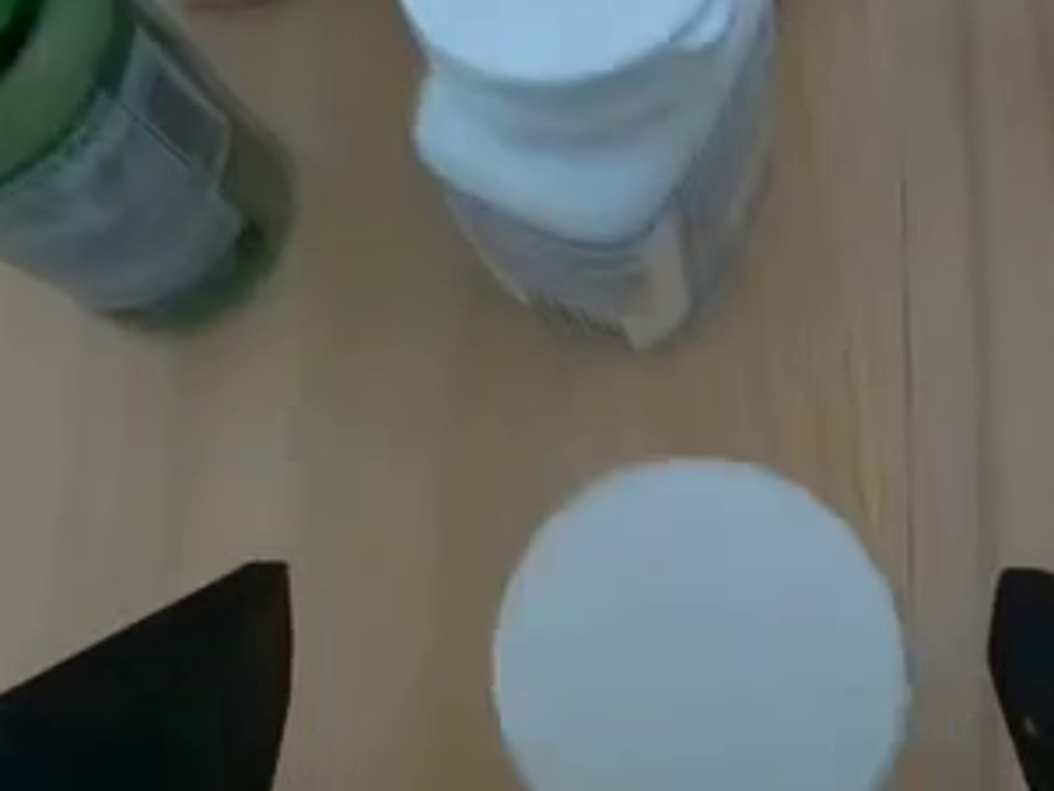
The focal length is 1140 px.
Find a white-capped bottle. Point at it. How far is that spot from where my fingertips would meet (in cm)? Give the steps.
Where the fingertips would meet: at (670, 630), depth: about 11.0 cm
White-capped bottle: at (702, 659), depth: about 12.2 cm
Forward = object depth - fingertip depth = 12.2 - 11.0 = 1.2 cm
Right of the fingertips: about 0.5 cm
Down from the fingertips: about 0.5 cm
Distance = sqrt(forward^2 + right^2 + down^2) = sqrt(1.2^2 + 0.5^2 + 0.5^2) = 1.4 cm
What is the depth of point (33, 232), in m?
0.169
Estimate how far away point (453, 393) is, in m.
0.206
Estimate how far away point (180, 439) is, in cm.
21.3
